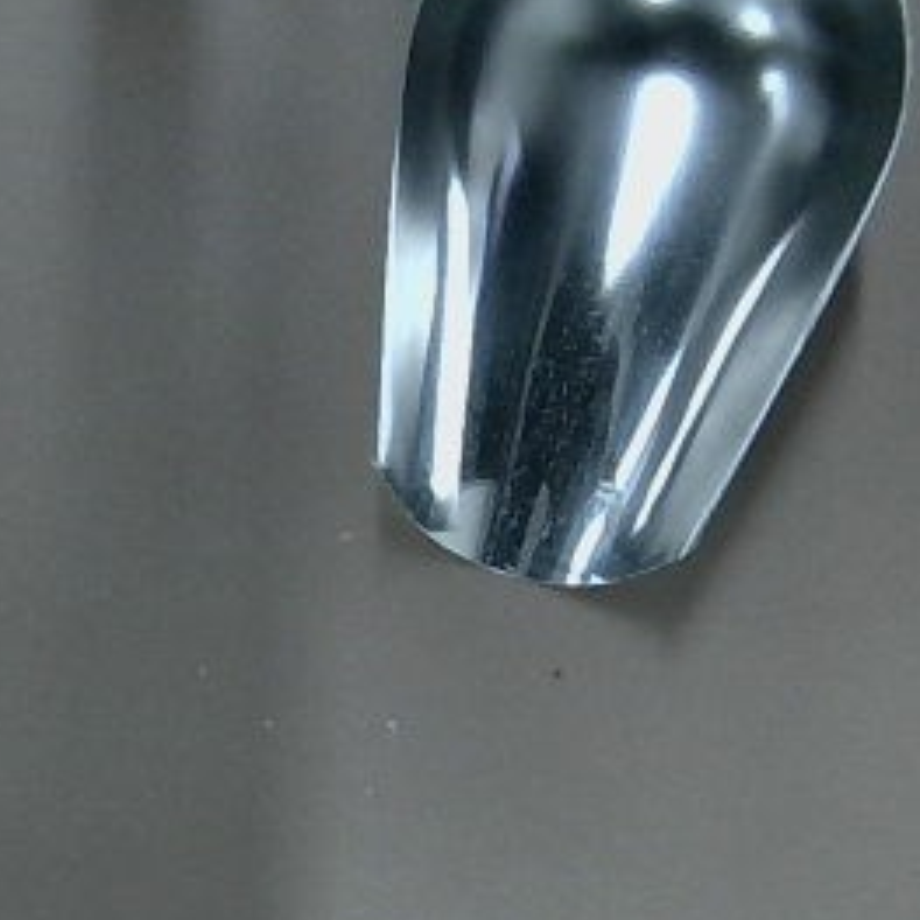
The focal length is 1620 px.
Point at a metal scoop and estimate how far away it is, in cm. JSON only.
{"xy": [659, 64], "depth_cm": 32.2}
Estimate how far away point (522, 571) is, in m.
0.348
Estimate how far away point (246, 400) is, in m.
0.360
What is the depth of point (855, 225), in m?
0.317
